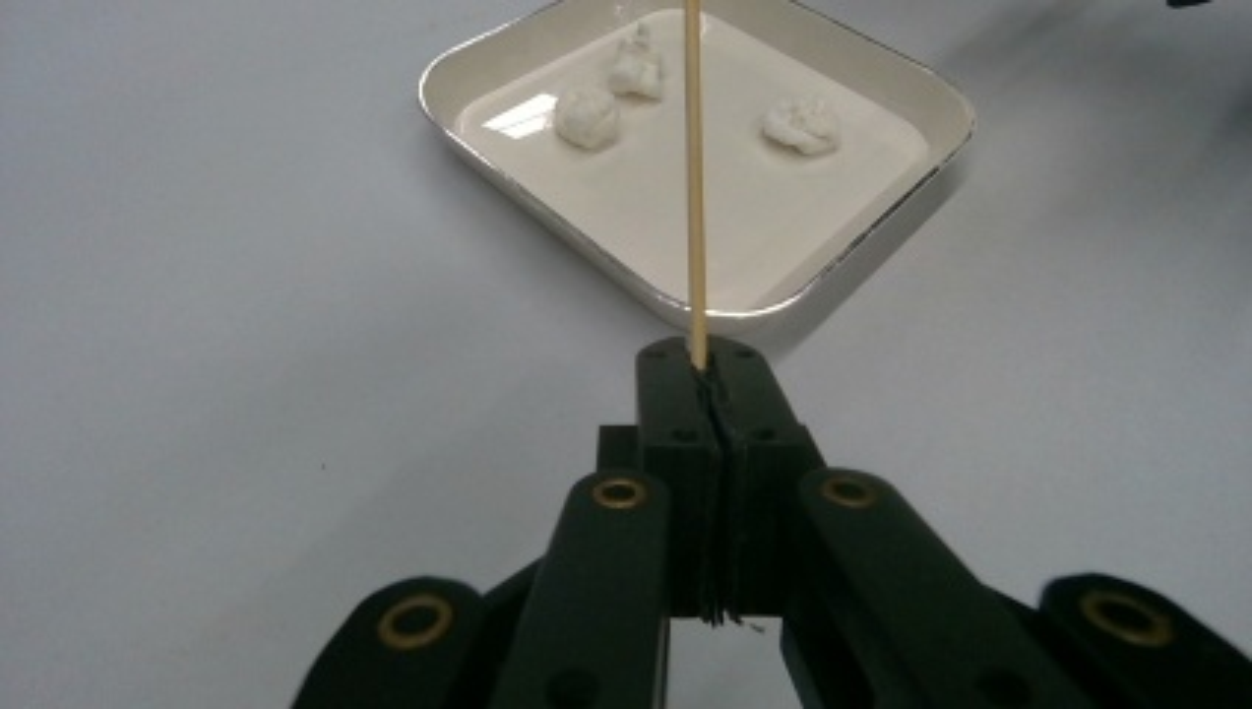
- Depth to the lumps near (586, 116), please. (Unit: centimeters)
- Its depth is about 21.4cm.
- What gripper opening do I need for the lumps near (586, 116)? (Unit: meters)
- About 0.022m.
